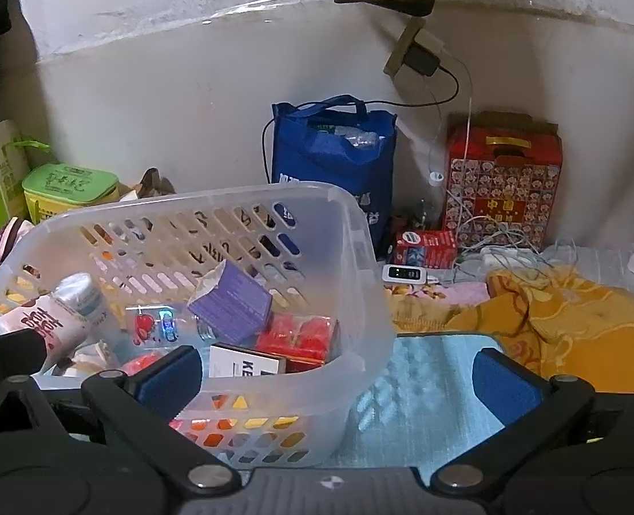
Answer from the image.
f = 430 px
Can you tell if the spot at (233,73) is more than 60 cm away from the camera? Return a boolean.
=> true
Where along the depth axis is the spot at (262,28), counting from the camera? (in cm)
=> 78 cm
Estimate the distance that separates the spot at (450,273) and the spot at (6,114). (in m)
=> 1.29 m
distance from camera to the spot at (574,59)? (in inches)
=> 27 in
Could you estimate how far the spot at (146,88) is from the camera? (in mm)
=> 883 mm
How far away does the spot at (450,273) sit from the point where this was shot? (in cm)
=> 90 cm
